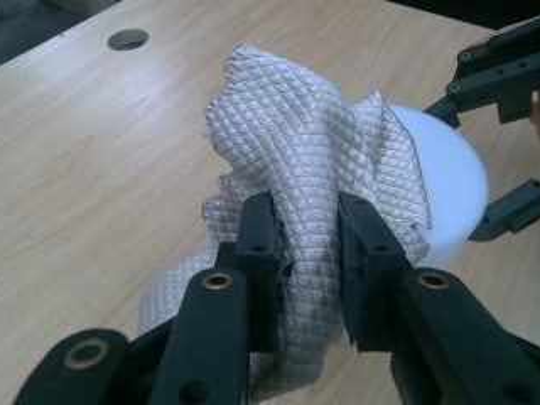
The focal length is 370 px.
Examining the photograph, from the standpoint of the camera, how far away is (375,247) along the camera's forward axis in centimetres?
7.7

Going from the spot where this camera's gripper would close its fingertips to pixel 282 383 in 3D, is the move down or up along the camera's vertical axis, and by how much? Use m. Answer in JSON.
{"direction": "down", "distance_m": 0.037}

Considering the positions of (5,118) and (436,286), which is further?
(5,118)

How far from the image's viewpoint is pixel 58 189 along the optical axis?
1.001ft

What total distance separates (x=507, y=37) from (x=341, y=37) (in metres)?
0.251

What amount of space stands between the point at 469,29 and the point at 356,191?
1.437 ft

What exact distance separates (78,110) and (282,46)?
23.2cm

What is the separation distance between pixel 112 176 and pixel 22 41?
5.617 ft

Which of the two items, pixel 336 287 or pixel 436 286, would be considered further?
pixel 336 287

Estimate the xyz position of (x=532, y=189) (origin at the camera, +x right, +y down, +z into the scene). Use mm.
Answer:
(123, -6, 171)

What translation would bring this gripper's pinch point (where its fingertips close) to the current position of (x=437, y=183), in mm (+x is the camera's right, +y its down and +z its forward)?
(61, -16, 39)

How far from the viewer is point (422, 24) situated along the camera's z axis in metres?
0.443

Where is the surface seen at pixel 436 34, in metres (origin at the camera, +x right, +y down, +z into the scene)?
(0.196, -0.198, 0.430)

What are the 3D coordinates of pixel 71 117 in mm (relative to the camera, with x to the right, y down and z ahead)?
(-197, -85, 359)

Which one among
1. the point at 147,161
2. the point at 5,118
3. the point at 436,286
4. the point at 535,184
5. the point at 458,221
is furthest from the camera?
the point at 5,118

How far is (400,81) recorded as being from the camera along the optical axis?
378 mm

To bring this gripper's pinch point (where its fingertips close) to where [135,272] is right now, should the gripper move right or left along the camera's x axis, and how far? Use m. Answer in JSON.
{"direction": "left", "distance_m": 0.104}

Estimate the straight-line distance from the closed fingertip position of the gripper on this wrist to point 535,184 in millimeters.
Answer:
133

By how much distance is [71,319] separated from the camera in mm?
240

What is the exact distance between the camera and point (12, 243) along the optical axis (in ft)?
0.901

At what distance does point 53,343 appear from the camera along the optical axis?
0.231 m

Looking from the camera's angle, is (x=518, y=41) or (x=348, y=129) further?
(x=518, y=41)

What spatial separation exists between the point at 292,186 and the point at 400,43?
399 mm

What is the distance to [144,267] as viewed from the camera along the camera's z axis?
10.27 inches

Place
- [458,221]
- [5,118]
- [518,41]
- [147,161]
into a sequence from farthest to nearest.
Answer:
[5,118]
[147,161]
[518,41]
[458,221]

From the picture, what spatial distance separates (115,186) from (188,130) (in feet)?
0.276

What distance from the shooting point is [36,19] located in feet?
5.490
